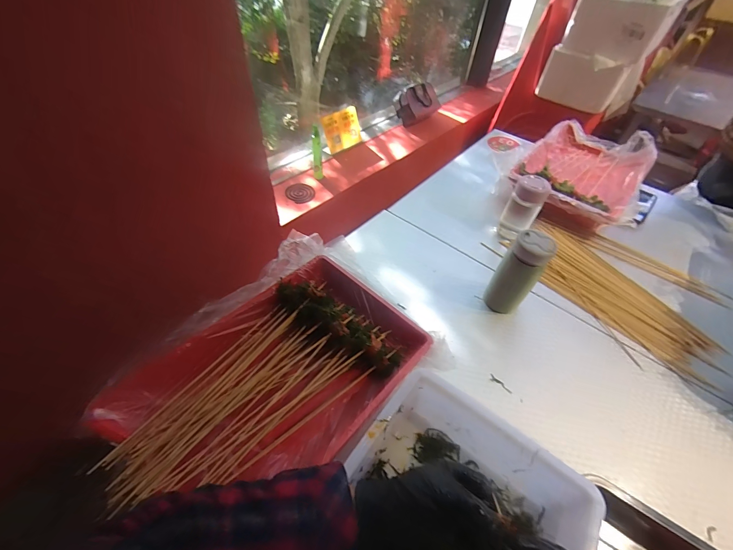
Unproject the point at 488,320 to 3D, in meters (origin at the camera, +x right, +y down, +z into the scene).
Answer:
(0.229, 0.085, 0.603)

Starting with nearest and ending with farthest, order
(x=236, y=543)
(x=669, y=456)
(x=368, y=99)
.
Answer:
(x=236, y=543), (x=669, y=456), (x=368, y=99)

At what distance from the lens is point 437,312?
23.99 inches

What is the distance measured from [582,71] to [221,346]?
1.63m

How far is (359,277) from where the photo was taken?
553 mm

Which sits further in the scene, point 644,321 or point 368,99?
point 368,99

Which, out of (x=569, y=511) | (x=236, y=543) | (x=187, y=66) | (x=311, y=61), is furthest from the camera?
(x=311, y=61)

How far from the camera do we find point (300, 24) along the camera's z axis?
1987 millimetres

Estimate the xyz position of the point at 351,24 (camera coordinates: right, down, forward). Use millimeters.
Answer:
(-105, -1814, 2316)

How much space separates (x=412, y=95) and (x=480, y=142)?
678mm

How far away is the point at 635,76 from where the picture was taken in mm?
1372

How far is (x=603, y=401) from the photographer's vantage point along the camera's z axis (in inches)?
19.75

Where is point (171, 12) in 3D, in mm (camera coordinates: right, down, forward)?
(-296, -398, 486)

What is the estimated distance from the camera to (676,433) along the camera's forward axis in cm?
48.0

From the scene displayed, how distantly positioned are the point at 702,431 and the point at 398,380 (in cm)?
47.4

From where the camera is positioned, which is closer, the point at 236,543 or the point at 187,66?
the point at 236,543

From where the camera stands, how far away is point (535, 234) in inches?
19.95

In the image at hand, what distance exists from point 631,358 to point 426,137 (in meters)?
1.28

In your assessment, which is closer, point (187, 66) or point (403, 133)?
point (187, 66)

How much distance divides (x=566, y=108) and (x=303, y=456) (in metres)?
1.69

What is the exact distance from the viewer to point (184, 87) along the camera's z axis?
1.774ft

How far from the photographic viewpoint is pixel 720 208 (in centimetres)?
87.8

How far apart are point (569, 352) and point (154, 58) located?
805 millimetres
